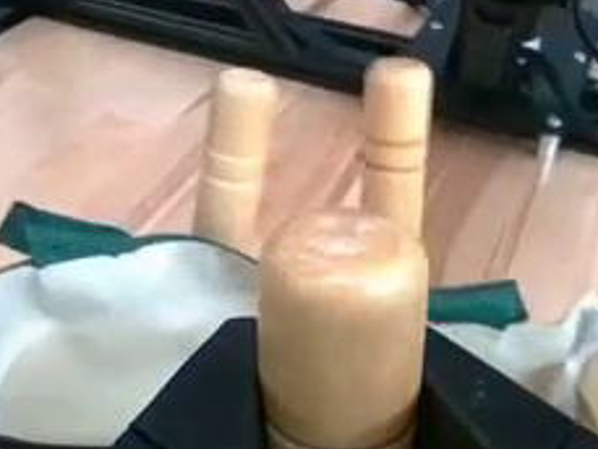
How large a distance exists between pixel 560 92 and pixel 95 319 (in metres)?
0.41

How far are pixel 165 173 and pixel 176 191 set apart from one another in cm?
2.1

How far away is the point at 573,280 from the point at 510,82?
164 millimetres

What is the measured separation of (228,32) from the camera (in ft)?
2.09

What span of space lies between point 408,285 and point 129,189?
424 millimetres

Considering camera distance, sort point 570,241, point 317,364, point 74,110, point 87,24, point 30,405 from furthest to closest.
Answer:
point 87,24, point 74,110, point 570,241, point 30,405, point 317,364

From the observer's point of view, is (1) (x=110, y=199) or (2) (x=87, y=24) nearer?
(1) (x=110, y=199)

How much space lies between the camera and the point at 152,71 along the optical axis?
61.2cm

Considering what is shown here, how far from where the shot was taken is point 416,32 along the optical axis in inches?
25.24

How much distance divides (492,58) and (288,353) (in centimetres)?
49.9

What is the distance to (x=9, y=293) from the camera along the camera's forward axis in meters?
0.20

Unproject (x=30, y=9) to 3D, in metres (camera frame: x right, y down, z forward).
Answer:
(-0.219, -0.175, 0.671)

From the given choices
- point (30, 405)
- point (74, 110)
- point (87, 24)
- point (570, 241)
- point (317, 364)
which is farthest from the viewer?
point (87, 24)

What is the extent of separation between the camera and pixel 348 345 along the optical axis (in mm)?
81

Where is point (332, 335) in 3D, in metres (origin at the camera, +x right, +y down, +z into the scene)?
(0.003, 0.010, 0.081)

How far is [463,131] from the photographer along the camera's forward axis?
1.869ft

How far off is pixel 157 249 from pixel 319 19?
475mm

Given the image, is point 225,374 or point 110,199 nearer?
point 225,374

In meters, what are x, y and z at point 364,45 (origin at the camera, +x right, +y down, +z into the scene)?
(0.048, -0.134, 0.632)

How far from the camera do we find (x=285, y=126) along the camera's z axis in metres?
0.56

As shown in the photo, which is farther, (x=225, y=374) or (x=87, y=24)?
(x=87, y=24)

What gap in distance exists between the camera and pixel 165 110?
567 millimetres

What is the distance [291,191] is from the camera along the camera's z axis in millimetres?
499
